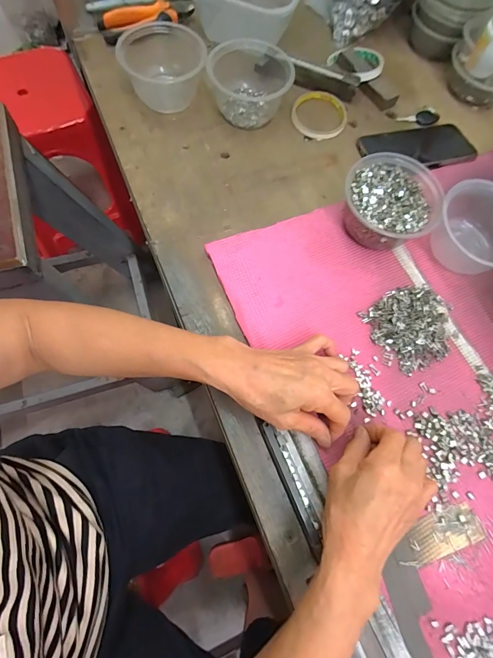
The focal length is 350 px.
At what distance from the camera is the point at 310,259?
42.9 centimetres

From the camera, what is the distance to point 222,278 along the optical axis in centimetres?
41.1

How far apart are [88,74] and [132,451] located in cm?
55.2

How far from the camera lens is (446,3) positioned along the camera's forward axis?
0.52 meters

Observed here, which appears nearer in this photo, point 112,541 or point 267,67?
point 112,541

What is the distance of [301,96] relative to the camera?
1.743ft

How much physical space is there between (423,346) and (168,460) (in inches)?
15.61

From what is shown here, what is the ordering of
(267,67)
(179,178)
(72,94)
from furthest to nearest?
(72,94) → (267,67) → (179,178)

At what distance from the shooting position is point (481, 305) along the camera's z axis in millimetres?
425

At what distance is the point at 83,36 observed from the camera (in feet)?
1.77

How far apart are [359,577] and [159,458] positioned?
1.149 feet

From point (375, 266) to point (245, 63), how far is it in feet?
1.18

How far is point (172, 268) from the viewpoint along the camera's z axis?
42.3 cm

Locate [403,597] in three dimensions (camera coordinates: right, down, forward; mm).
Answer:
(144, 245, 316)

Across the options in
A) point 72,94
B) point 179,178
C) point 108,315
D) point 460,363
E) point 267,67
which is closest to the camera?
point 108,315

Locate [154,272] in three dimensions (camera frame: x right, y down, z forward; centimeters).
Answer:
(-30.6, -19.0, 115.5)

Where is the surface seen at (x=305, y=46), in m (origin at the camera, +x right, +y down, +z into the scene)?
(0.108, -0.520, 0.637)

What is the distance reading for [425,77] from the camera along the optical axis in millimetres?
566

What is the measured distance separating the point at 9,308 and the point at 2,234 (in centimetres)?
21.0

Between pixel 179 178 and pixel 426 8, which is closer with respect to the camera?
pixel 179 178

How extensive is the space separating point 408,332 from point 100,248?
33.55 inches

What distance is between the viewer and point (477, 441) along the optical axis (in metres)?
0.36

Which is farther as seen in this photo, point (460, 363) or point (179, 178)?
point (179, 178)
